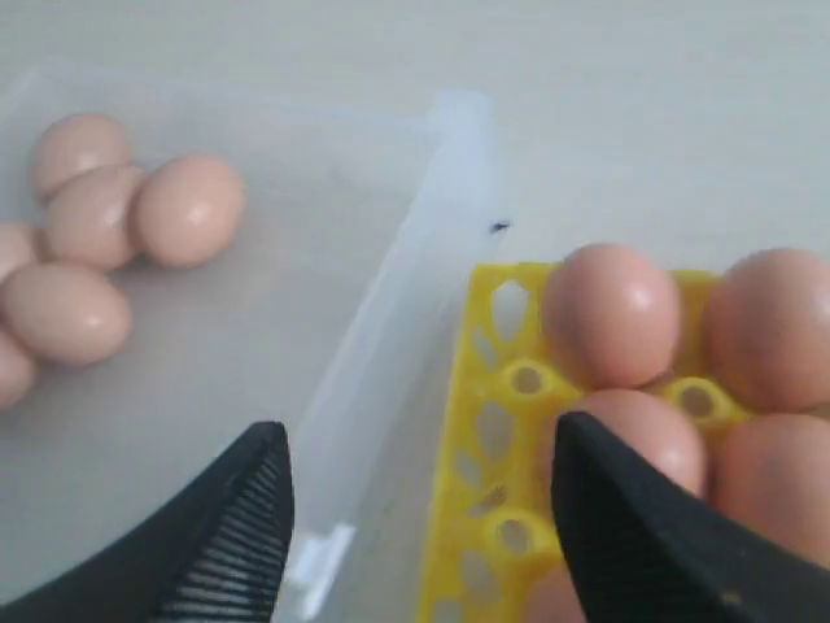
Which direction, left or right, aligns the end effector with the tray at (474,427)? Right.
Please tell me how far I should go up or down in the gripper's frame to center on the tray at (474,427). 3.8 cm down.
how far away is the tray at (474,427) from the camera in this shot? 20.1 cm.
